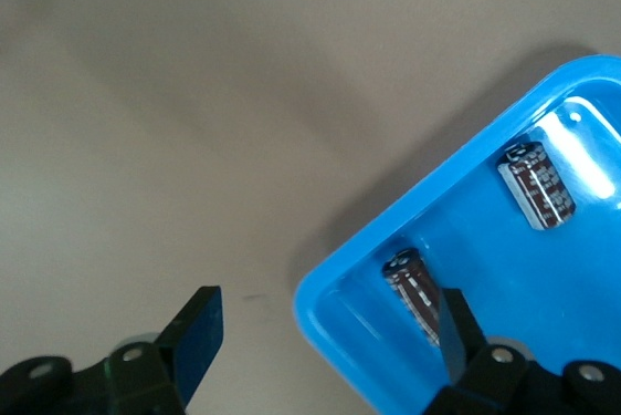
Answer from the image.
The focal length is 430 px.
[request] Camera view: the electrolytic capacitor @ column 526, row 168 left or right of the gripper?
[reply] Right.
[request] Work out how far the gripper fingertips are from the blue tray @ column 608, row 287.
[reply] 216 millimetres.
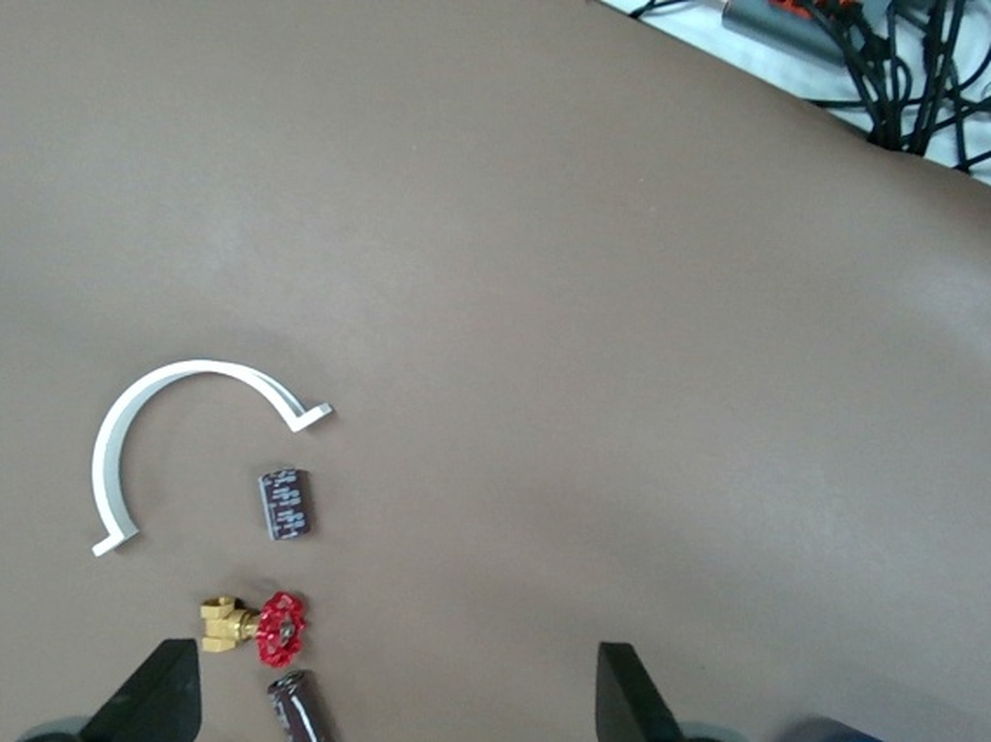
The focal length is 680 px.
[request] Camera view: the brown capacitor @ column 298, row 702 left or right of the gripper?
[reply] Left.
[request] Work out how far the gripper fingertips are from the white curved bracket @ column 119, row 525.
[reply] 392 millimetres.
